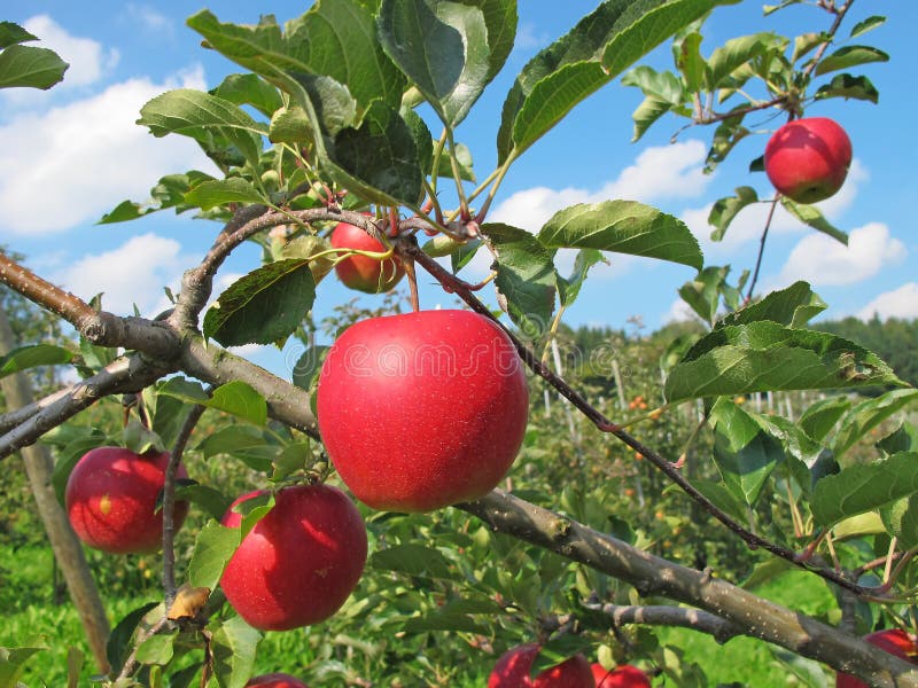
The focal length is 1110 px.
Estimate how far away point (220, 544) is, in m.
0.488
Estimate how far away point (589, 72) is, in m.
0.362
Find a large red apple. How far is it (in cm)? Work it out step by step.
Position in the image: (421, 407)
Edges: (325, 446), (522, 368)
Size in the image = √((522 − 325)² + (446 − 368)²) = 212 px
True size ≈ 8.0 cm
Depth = focal length × true size ÷ size in the image = 1110 × 8.0 ÷ 212 = 41.9 cm
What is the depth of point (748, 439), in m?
0.545
